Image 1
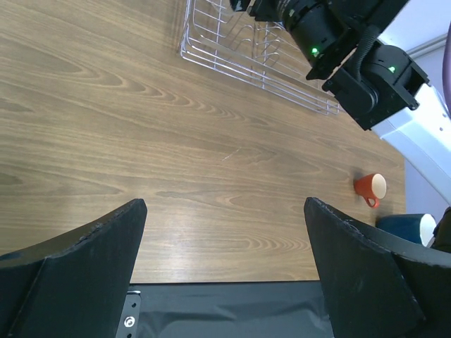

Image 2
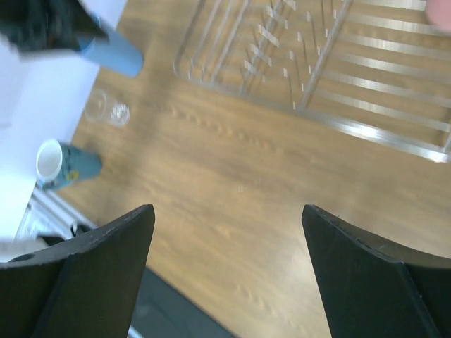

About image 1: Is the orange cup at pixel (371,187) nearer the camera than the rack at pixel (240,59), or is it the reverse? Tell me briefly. Looks like the rack.
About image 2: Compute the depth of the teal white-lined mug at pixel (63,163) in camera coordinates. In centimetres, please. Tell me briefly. Close to 52.8cm.
